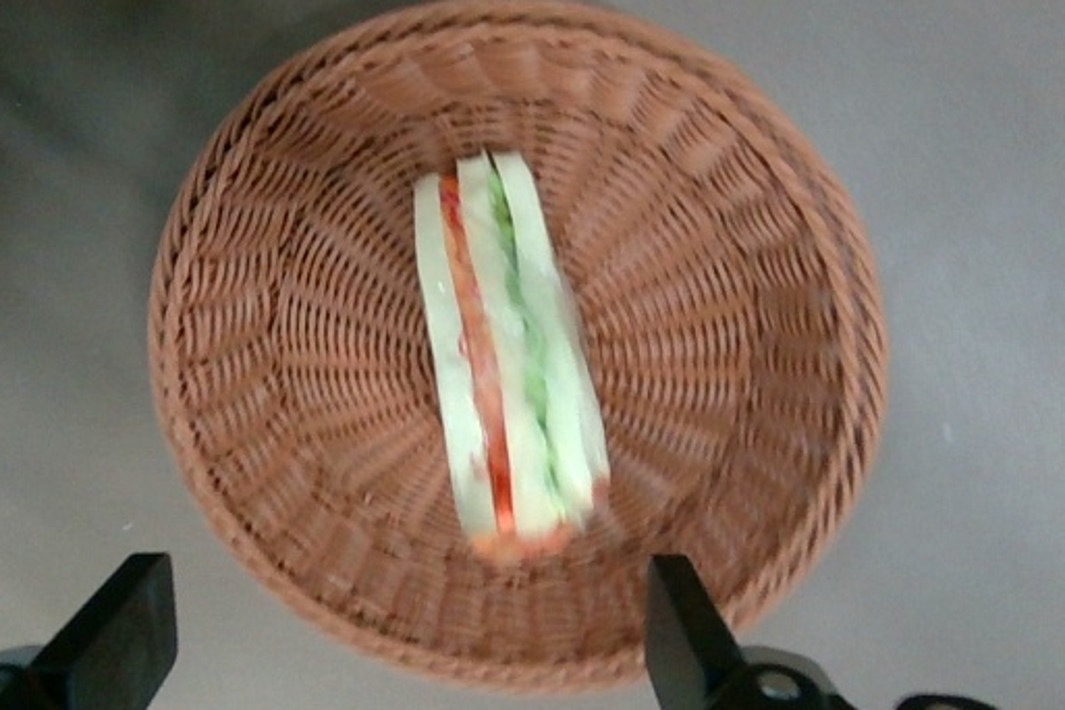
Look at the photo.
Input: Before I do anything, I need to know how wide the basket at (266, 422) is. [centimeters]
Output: 29 centimeters.
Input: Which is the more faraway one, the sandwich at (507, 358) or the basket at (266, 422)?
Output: The basket.
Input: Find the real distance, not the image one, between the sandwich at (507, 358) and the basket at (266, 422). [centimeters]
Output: 15 centimeters.
